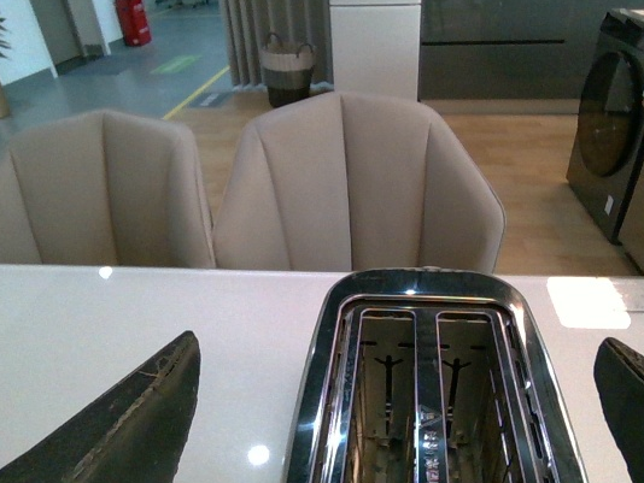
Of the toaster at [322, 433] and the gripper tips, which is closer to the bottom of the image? the toaster at [322, 433]
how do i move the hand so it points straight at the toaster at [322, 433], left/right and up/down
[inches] 1.1 left, then 5.9 down
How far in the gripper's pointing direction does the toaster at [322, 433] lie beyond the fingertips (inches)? 3.8
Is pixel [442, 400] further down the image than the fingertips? yes
